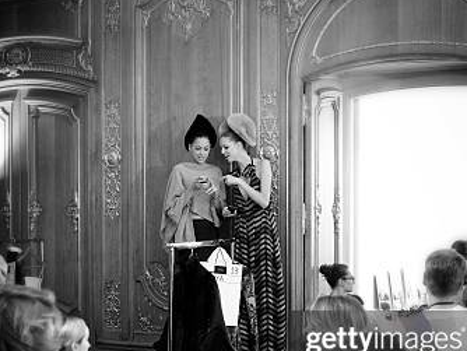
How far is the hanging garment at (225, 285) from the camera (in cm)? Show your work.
Edges: (209, 256), (237, 326)
Physical size ≈ 34.9 cm
Size in pixels = √((237 − 209)² + (326 − 256)²) = 75 px
Focal length ≈ 730 px
Depth = focal length × physical size ÷ size in pixels = 730 × 34.9 ÷ 75 = 339.7 cm
